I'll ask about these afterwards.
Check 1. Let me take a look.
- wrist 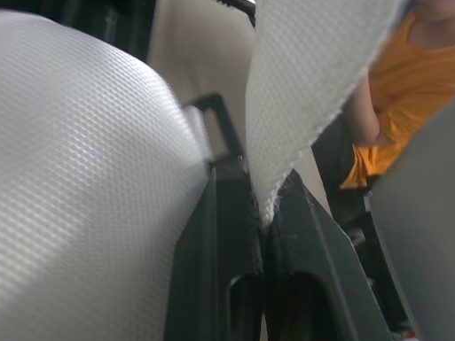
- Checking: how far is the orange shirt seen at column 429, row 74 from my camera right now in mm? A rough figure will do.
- 860 mm
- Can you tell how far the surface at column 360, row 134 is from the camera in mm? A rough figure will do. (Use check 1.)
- 894 mm
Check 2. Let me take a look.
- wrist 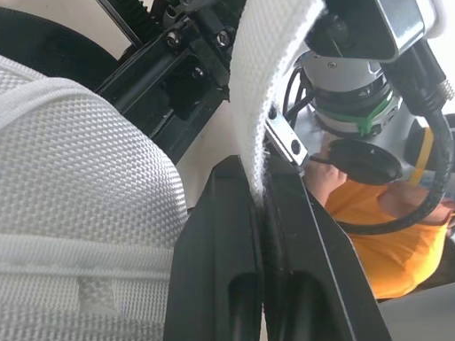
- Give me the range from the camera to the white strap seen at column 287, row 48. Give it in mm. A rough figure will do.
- 60 mm
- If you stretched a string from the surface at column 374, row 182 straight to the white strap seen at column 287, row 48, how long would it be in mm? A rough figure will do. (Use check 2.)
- 259 mm
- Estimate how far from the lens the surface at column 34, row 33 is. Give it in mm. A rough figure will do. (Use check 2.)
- 137 mm
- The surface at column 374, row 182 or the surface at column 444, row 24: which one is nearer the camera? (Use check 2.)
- the surface at column 444, row 24
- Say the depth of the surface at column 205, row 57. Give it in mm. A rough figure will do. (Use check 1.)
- 223 mm
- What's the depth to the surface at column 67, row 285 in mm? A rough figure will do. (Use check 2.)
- 69 mm
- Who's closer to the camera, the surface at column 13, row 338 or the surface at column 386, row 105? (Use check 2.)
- the surface at column 13, row 338
